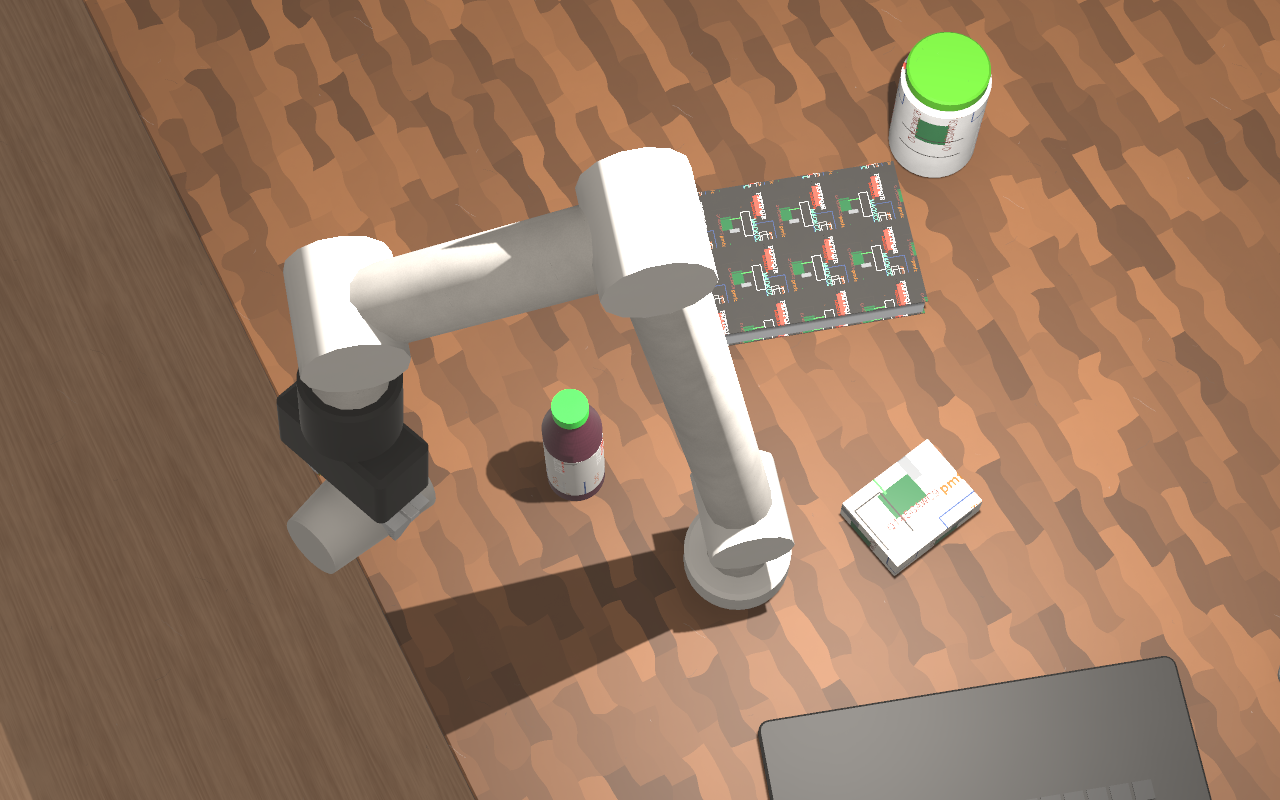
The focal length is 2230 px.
lens-to-box located at (910, 507) distance (feet): 6.2
depth to the book located at (812, 253) (feet): 6.5
line length the book located at (812, 253) to the bottle located at (573, 446) (feet): 1.0
